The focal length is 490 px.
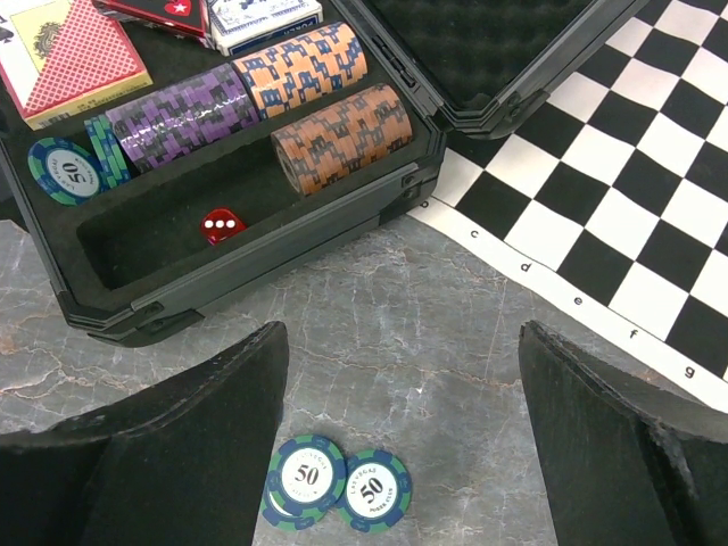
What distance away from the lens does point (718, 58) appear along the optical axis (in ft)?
1.109

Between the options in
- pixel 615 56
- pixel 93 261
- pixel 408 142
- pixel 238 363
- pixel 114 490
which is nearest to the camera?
pixel 114 490

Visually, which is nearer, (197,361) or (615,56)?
(197,361)

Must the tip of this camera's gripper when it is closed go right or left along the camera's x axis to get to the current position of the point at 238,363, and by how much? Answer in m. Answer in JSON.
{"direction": "left", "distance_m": 0.039}

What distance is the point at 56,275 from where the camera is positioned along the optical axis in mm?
239

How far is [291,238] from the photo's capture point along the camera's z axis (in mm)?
256

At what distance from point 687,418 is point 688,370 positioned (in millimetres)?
237

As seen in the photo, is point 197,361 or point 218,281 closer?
point 218,281

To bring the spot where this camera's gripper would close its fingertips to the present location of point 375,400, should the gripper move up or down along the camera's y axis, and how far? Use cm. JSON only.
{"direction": "down", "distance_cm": 5.4}

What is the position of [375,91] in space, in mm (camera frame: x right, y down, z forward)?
(7, -96, 262)

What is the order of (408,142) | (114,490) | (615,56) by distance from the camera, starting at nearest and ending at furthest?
(114,490) < (408,142) < (615,56)

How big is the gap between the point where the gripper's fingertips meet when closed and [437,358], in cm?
13.7

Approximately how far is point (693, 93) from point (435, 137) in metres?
0.211

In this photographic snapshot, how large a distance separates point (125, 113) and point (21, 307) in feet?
0.462

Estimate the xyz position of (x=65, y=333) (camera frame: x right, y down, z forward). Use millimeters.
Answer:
(-172, 35, 299)

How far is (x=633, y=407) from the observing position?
0.078 m

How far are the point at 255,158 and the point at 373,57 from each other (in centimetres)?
9.1

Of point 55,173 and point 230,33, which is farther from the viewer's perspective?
point 230,33

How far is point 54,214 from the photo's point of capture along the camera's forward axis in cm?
25.1

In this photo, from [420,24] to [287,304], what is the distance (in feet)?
0.617

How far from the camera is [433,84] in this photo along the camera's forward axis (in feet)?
0.916

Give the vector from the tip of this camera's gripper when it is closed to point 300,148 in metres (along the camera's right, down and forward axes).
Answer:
(-0.043, -0.079, 0.098)

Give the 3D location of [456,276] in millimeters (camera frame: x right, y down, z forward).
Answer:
(57, 2, 295)

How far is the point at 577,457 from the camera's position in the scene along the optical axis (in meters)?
0.095

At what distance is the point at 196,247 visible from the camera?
0.883 feet

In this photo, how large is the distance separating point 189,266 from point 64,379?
115 millimetres

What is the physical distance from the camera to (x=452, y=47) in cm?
29.0
